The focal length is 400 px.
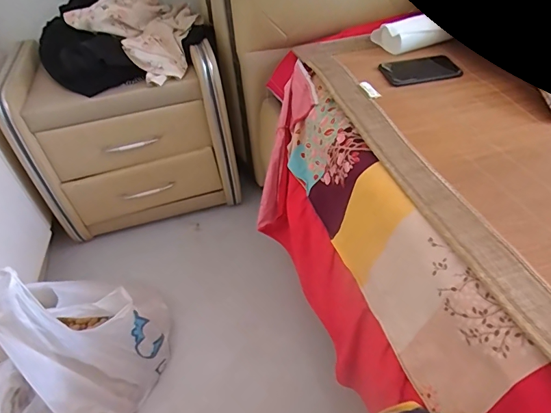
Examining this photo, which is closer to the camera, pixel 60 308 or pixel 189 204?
pixel 60 308

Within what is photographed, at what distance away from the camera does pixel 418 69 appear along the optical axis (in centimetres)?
73.2

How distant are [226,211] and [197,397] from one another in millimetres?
493

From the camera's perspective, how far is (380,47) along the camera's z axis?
753 mm

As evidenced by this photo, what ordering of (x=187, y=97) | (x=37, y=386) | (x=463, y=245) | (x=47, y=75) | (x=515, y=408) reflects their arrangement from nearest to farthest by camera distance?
(x=515, y=408)
(x=463, y=245)
(x=37, y=386)
(x=47, y=75)
(x=187, y=97)

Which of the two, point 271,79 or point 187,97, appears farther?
point 187,97

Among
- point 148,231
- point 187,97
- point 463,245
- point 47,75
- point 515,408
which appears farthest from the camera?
point 148,231

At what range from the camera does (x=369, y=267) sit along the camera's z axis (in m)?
0.575

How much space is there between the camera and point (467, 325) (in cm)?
43.7

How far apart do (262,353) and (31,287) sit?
0.481 meters

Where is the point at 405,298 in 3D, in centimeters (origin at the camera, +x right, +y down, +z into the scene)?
(16.5, 11.7, 51.3)

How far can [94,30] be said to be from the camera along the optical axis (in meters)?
0.839

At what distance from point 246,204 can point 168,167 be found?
0.787 feet

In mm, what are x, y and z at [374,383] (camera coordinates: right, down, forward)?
(136, 246, 558)

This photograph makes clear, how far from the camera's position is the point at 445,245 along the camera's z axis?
47.6cm

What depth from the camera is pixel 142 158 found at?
110.2 centimetres

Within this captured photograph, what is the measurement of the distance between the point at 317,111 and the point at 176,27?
18.22 inches

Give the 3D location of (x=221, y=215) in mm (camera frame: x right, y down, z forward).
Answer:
(-151, 24, 1130)

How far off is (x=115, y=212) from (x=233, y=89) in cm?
50.4

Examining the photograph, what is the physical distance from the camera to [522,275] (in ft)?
1.408

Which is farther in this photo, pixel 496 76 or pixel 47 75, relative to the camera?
pixel 47 75

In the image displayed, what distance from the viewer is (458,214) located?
501mm

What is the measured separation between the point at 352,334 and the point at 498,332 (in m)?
0.246
